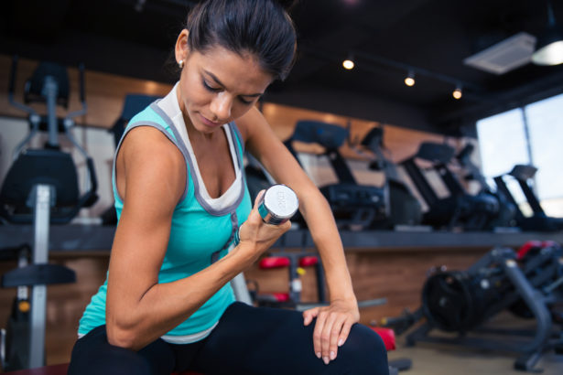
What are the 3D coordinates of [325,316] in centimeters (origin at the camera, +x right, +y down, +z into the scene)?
(10, 28, 90)

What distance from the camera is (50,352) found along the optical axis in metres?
2.56

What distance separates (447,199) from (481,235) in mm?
525

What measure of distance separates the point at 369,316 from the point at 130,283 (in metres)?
3.49

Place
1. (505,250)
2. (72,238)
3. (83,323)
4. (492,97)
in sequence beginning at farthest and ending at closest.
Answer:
(492,97), (505,250), (72,238), (83,323)

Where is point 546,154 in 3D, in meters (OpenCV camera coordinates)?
(4.00, -0.50, 6.20)

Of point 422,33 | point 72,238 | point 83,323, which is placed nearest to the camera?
point 83,323

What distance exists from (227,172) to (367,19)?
3.30 m

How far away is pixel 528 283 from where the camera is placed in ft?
9.80

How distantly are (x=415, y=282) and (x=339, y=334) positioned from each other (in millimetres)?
3849

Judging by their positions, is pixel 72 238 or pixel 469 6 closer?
pixel 72 238

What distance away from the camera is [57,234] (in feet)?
7.84

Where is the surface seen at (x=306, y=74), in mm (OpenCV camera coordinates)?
(286, -1310, 4750)

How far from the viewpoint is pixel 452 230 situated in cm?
471

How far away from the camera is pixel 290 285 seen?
9.57 ft

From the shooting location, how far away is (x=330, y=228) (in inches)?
42.3

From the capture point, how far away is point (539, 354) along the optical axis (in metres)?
2.54

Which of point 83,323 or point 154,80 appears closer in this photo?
point 83,323

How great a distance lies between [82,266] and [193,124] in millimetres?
2293

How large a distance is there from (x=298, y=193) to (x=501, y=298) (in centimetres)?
277

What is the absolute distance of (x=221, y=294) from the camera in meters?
1.04

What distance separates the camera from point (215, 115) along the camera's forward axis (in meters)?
0.85

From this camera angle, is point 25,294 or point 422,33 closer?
point 25,294
